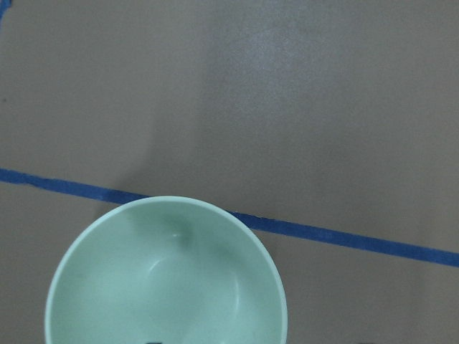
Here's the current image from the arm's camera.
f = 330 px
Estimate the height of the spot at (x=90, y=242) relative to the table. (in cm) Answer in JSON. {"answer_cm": 4.6}
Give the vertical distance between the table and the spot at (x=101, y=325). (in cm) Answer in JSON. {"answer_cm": 2.3}
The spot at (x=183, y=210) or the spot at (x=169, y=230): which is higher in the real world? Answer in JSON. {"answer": "spot at (x=183, y=210)"}
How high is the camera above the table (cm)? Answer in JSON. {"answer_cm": 24.5}
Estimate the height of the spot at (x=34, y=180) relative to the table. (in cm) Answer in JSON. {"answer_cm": 0.0}
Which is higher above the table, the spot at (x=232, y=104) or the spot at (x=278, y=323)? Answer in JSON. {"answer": "spot at (x=278, y=323)"}
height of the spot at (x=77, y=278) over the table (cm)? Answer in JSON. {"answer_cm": 4.1}
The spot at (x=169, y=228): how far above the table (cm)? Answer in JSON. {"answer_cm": 2.3}
